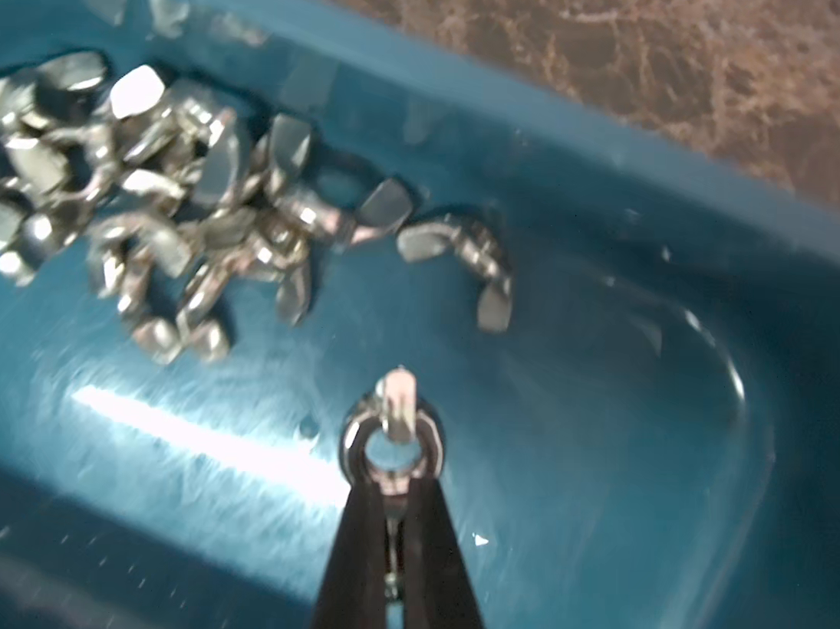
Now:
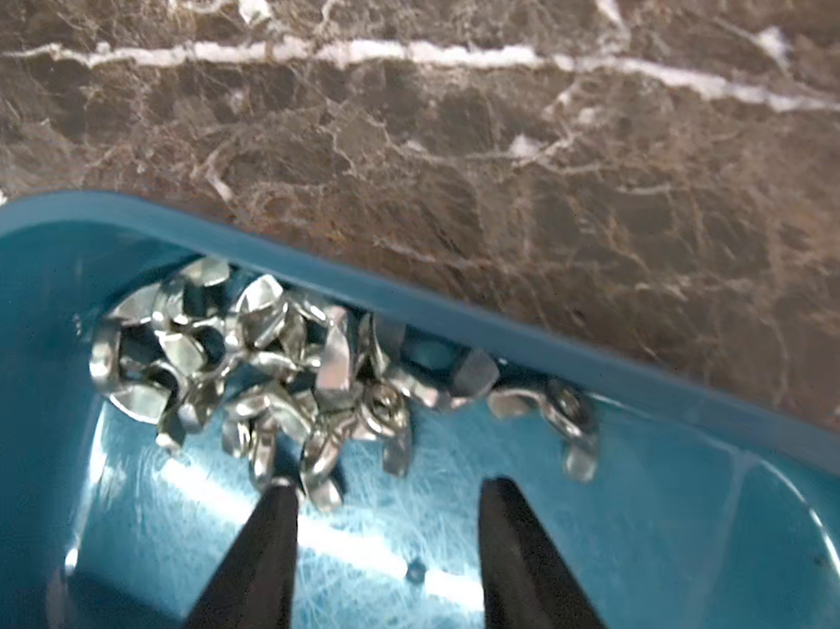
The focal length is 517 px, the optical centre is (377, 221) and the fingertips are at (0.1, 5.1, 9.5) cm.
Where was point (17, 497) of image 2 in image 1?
out of view
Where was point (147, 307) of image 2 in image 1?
out of view
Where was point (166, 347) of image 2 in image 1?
[16, 157]
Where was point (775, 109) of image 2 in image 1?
out of view
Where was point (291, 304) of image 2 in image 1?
[175, 110]
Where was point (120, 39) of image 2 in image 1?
out of view
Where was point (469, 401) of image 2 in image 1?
[377, 236]
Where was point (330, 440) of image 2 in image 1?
[212, 273]
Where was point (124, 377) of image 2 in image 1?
out of view
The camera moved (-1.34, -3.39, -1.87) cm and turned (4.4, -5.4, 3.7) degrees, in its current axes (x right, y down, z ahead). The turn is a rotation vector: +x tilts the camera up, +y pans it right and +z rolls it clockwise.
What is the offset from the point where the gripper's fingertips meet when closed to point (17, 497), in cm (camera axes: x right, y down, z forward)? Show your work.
Match in image 1: out of view, so can't triangulate
Depth by eye ~ 14.2 cm
Right of the camera ~ -9.9 cm
Down from the camera ~ 7.1 cm
From the fingertips = (right, down, depth) - fingertips = (-9.9, 7.1, 14.2) - (0.1, 5.1, 9.5) = (-10.0, 2.0, 4.7) cm
Would the fingertips close on that exact spot? no
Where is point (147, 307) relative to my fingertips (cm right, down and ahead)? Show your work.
Match in image 1: out of view, so can't triangulate
Depth by eye ~ 15.1 cm
Right of the camera = (x - centre x) * depth / focal length = (147 - 377) * 15.1 / 517 = -6.7 cm
Down from the camera = (y - centre y) * depth / focal length = (307 - 221) * 15.1 / 517 = 2.5 cm
From the fingertips = (right, down, depth) - fingertips = (-6.7, 2.5, 15.1) - (0.1, 5.1, 9.5) = (-6.8, -2.6, 5.6) cm
Would the fingertips close on that exact spot? no
